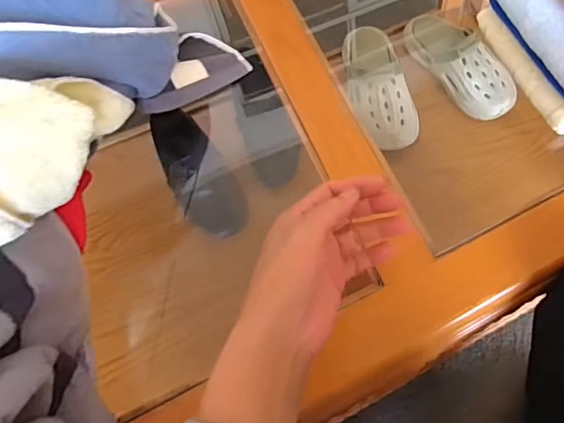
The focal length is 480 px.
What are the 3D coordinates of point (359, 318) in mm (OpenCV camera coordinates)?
(73, 94, 448)

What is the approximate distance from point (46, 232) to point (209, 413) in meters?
0.226

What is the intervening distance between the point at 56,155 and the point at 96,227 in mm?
509

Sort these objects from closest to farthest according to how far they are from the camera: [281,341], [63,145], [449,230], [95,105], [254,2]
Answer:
1. [281,341]
2. [63,145]
3. [95,105]
4. [254,2]
5. [449,230]

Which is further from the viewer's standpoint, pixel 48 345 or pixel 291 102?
pixel 291 102

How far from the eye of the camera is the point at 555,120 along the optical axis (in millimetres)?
449

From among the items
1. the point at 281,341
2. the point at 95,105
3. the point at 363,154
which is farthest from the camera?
the point at 363,154

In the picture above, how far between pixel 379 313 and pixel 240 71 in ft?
1.009

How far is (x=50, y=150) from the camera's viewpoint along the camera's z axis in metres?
0.387

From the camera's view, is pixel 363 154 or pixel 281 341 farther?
pixel 363 154

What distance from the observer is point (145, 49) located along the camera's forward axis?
1.522 ft

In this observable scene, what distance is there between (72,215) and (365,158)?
0.882 ft

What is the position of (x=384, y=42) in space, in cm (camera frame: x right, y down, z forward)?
(19.6, -32.4, 87.0)

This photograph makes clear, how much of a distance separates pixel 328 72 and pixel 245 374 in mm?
358

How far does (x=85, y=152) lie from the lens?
413 mm

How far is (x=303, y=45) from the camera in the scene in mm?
553

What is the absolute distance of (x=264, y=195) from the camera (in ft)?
2.744

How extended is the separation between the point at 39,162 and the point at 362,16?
0.896m

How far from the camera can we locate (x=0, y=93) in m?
0.388

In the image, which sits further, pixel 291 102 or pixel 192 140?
pixel 192 140

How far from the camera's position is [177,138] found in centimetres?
84.4

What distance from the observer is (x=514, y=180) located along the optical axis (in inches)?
30.35

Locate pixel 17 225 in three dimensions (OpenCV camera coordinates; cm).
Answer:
(-18.0, 0.5, 39.3)
